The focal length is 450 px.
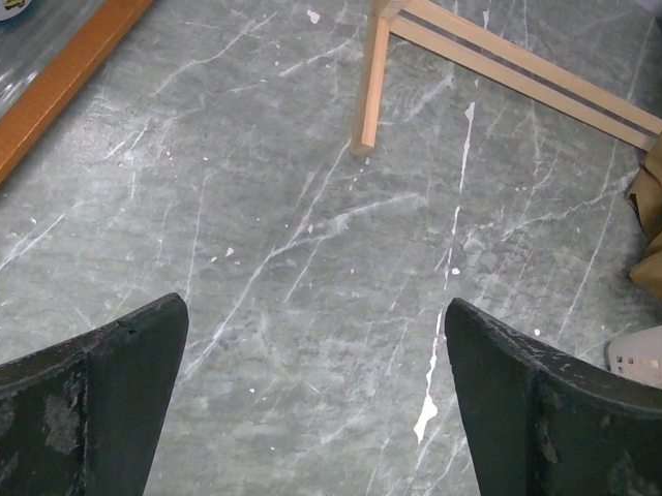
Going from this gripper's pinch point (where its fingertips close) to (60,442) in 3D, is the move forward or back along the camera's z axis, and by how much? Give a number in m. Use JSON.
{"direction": "back", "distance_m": 0.069}

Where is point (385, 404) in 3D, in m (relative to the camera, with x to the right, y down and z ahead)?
(0.044, 0.127, 0.360)

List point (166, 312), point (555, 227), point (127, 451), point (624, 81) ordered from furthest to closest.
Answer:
point (624, 81)
point (555, 227)
point (166, 312)
point (127, 451)

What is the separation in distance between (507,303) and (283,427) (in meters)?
0.241

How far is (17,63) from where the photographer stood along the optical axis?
0.947 feet

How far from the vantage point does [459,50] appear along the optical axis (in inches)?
17.19

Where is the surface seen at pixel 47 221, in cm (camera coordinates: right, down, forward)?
(-18.3, -1.7, 28.6)

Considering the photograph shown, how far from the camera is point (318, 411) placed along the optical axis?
0.337 meters

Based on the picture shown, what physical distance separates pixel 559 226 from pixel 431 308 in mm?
189

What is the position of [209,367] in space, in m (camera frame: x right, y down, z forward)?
(-0.085, 0.084, 0.312)

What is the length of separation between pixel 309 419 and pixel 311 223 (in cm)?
15.0

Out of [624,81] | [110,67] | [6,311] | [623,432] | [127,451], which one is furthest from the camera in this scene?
[624,81]

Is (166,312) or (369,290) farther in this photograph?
(369,290)

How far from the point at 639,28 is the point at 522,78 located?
0.269m

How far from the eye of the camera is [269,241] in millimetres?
343

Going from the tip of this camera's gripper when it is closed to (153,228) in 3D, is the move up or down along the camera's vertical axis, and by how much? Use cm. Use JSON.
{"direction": "up", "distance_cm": 3.2}

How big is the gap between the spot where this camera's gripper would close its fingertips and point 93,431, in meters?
0.075

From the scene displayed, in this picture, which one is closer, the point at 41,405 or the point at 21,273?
the point at 41,405

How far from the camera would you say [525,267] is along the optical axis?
1.457 ft

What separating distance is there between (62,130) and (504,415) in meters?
0.317

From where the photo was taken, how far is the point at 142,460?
114mm

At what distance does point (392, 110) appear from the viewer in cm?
40.7

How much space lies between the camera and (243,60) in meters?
0.356

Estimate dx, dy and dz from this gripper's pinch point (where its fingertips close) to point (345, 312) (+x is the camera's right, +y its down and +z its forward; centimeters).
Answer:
(1.7, 3.4, 21.0)

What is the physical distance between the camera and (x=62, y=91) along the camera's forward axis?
27.9cm

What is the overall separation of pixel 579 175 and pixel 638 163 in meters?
0.113

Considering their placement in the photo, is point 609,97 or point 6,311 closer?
point 6,311
